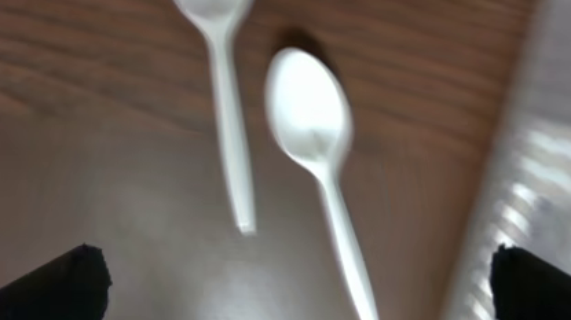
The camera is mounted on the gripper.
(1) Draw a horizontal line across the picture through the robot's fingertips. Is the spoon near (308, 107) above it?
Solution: Yes.
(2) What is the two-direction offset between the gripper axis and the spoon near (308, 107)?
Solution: Go 0.7 cm to the right and 2.4 cm down.
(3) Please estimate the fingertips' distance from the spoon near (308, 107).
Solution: I'd put it at 13.4 cm.
